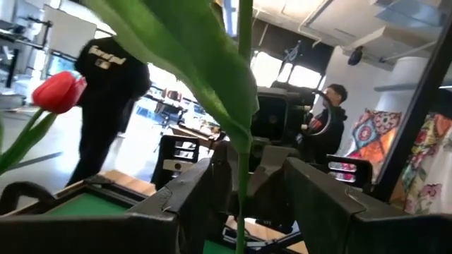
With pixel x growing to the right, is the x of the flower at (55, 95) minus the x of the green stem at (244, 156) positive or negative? Negative
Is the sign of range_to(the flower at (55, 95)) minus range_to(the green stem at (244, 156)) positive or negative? Positive
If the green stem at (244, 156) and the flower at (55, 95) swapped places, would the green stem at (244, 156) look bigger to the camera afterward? No
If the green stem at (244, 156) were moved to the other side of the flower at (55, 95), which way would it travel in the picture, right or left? Left
